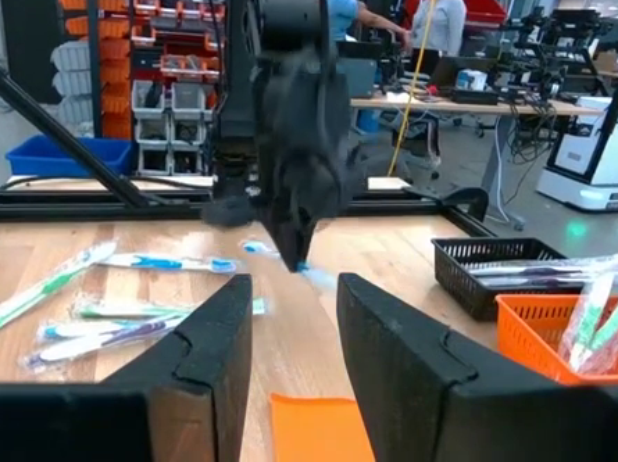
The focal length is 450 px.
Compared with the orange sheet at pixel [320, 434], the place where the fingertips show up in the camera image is higher.
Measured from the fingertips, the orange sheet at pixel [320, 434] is 0.277 m away.
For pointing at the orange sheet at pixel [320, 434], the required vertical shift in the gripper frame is down.
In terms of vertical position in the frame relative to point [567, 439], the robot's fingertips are further up.
